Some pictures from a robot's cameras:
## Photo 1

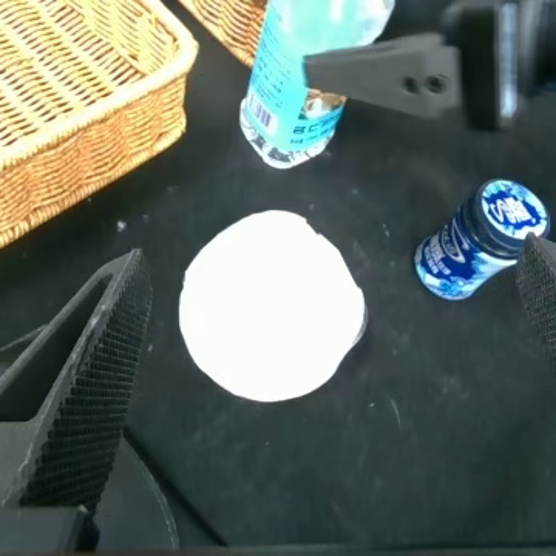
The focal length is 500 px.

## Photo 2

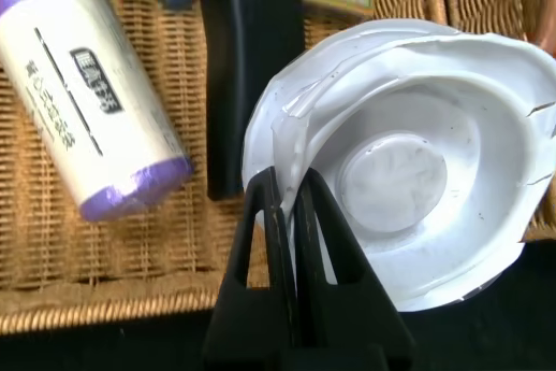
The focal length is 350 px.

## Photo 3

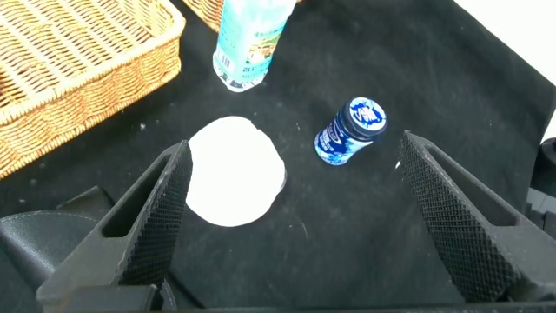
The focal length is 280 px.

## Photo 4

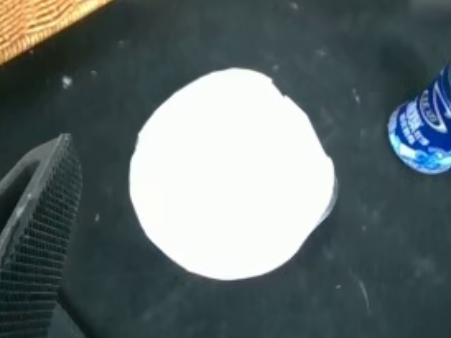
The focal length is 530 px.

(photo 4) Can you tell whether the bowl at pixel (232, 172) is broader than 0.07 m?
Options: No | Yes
Yes
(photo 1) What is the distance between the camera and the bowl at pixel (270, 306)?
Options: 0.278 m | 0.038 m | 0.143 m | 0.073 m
0.278 m
